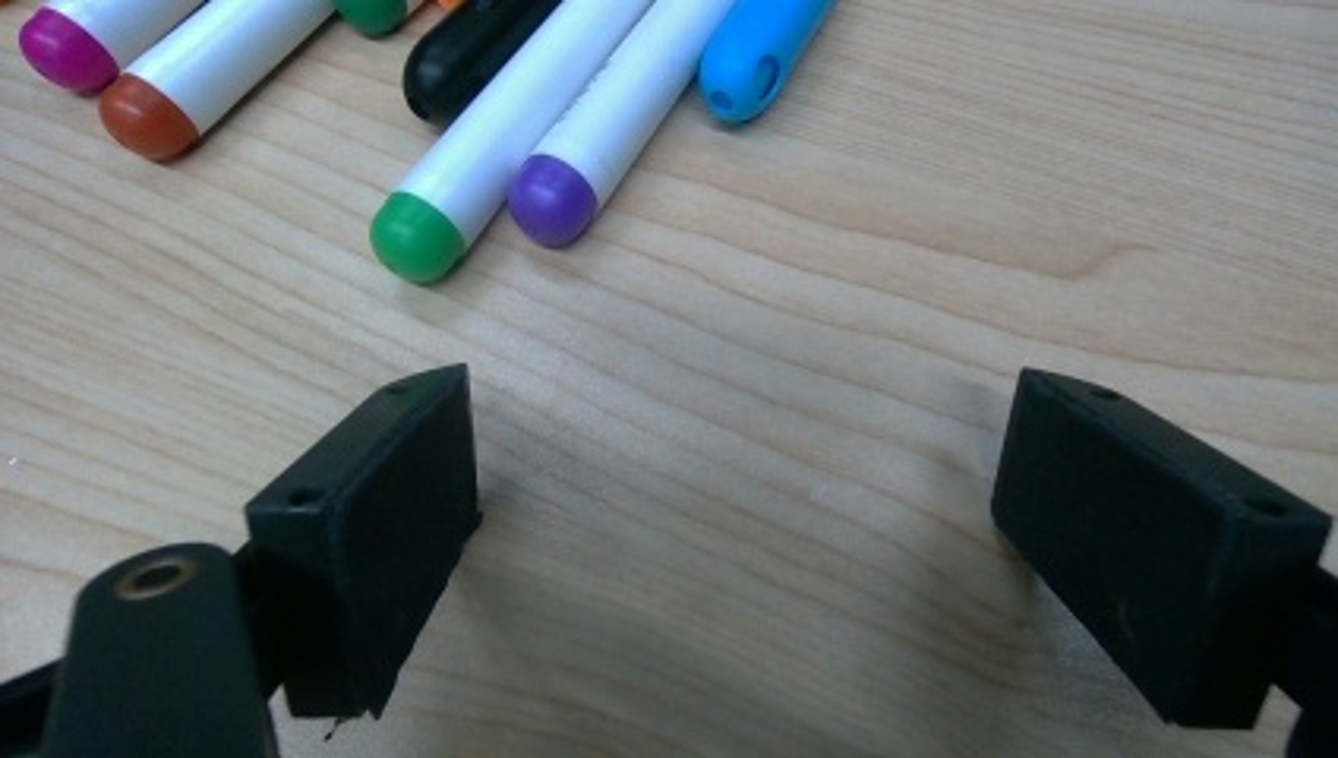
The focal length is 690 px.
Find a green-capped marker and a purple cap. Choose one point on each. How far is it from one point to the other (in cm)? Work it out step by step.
Green-capped marker: pixel (421, 244), depth ≈ 11.4 cm
Purple cap: pixel (553, 203), depth ≈ 11.7 cm
Gap in the image plane ≈ 2.3 cm
Depth gap = 11.7 - 11.4 = 0.3 cm
Distance = √(gap in the image plane² + depth gap²) = √(2.3² + 0.3²) = 2.3 cm
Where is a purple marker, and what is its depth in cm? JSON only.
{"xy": [86, 36], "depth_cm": 13.7}
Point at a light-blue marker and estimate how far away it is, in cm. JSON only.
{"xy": [765, 36], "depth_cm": 13.0}
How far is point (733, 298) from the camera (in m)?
0.121
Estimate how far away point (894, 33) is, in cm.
15.4
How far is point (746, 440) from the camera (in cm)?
10.9
